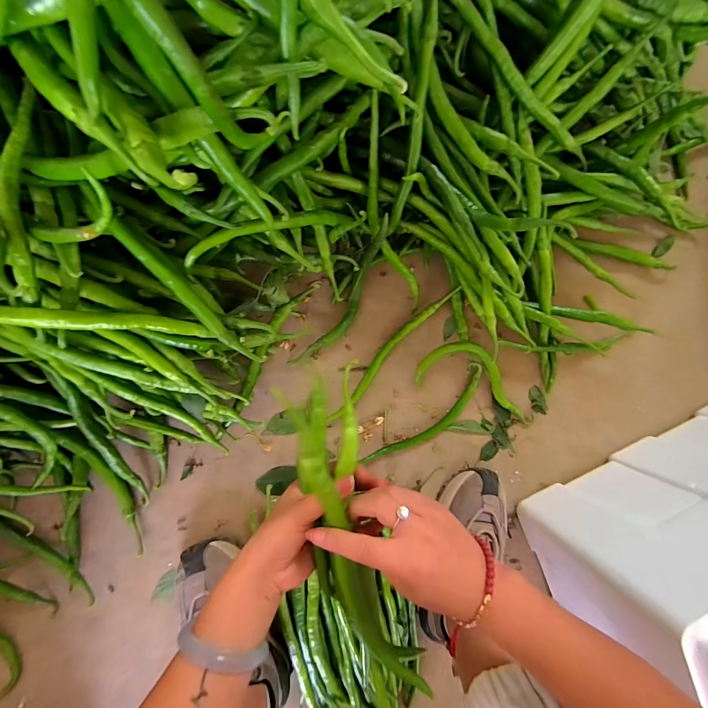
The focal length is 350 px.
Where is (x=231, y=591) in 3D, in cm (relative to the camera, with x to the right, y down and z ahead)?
(-9.1, 17.8, 26.0)

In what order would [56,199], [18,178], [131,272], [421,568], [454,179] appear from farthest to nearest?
[454,179]
[131,272]
[56,199]
[18,178]
[421,568]

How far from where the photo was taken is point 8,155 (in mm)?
252

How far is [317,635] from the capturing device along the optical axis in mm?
450

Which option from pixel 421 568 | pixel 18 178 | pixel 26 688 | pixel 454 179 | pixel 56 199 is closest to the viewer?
pixel 421 568

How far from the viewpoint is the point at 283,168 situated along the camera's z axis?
12.84 inches

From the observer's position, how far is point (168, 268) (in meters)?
0.310

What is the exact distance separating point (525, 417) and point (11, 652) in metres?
0.741

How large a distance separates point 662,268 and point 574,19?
382 millimetres

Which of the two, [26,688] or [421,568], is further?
[26,688]

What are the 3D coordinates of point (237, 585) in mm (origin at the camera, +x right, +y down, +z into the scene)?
(-87, 175, 261)

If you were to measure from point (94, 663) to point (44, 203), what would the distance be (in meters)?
0.539

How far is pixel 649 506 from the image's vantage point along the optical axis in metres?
0.397

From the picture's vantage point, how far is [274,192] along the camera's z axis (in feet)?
1.226

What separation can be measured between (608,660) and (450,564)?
0.130 meters

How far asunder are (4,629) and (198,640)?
394mm

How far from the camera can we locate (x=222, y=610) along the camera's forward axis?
25.5cm

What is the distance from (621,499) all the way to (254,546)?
451 millimetres

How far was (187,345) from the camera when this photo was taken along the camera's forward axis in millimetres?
331

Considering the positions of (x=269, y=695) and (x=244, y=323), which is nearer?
(x=244, y=323)

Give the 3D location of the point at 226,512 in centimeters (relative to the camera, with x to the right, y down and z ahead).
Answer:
(-17.0, 21.5, 47.1)

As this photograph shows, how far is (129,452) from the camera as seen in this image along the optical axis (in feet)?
1.483

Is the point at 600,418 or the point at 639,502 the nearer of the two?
the point at 639,502
